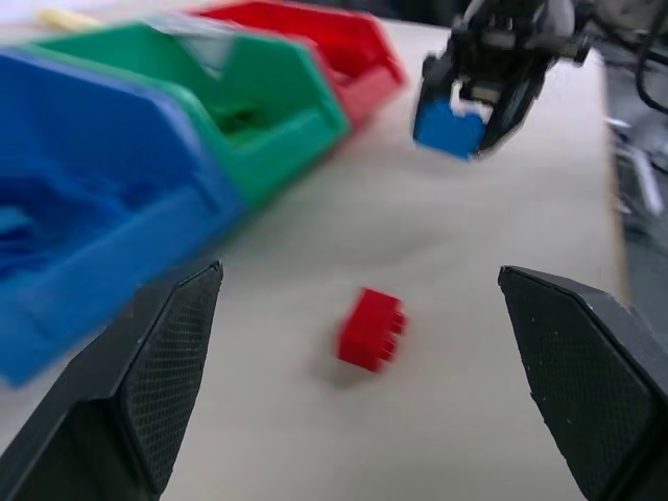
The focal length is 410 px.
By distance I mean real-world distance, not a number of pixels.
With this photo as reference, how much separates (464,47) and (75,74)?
0.223 metres

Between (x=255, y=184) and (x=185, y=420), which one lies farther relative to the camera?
(x=255, y=184)

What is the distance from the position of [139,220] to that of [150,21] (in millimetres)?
237

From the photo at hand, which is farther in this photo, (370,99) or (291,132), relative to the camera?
(370,99)

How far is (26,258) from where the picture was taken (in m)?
0.216

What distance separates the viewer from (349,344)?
0.179 metres

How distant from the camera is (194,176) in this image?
0.203 m

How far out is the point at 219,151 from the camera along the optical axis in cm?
21.5

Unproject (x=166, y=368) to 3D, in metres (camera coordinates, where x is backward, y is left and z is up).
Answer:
(-0.068, 0.028, -0.019)

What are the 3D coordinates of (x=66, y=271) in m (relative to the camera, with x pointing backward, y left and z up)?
(-0.158, 0.104, -0.008)

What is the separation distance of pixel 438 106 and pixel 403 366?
15.1cm

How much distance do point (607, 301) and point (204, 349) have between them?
78 mm

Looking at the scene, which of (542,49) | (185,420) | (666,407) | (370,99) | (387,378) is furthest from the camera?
(370,99)

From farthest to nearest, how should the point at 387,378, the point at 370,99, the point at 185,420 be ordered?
the point at 370,99 → the point at 387,378 → the point at 185,420

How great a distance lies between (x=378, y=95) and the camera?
1.153 ft

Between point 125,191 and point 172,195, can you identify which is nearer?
point 172,195

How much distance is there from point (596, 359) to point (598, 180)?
0.318 m

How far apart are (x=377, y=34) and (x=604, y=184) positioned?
23.2cm

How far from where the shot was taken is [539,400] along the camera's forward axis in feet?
0.272

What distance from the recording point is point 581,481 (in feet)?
0.227

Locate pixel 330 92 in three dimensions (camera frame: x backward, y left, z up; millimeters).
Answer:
(-299, 2, 116)

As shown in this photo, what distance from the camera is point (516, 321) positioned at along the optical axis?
9.6cm

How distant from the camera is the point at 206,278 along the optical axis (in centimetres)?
8.9
